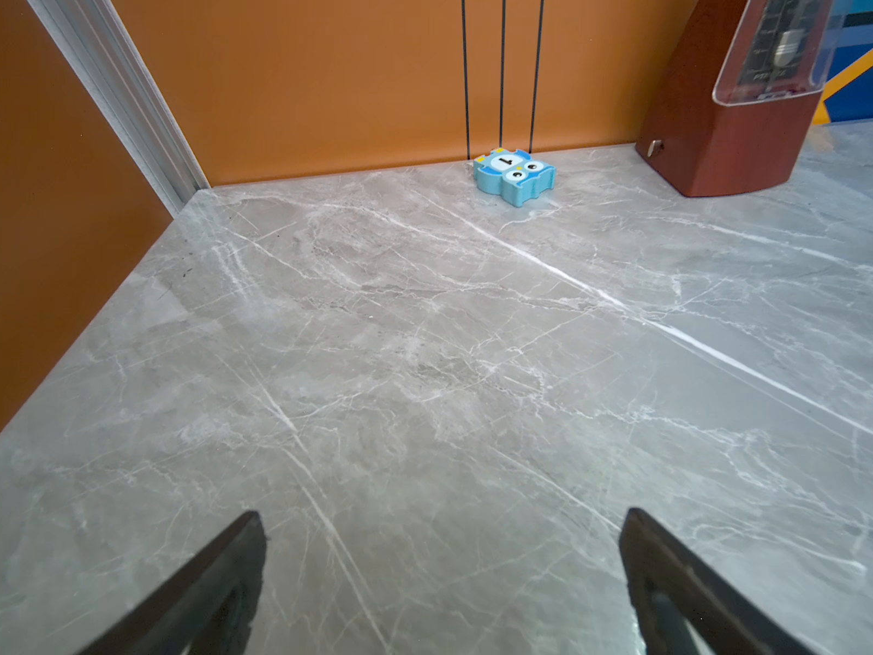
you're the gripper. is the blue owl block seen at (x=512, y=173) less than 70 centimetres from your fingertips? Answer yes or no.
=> yes
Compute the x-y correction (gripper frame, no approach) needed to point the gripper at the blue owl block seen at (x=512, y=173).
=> It's 0.061 metres right and 0.050 metres up in the gripper's frame.
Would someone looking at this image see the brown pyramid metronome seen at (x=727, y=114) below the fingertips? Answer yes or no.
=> No.
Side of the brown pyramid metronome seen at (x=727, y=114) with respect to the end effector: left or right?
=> Right, I think.
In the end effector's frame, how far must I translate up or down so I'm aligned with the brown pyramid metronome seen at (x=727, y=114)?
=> Go 0.094 metres up.
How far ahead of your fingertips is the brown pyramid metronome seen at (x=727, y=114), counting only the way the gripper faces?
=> About 0.246 metres, forward only.
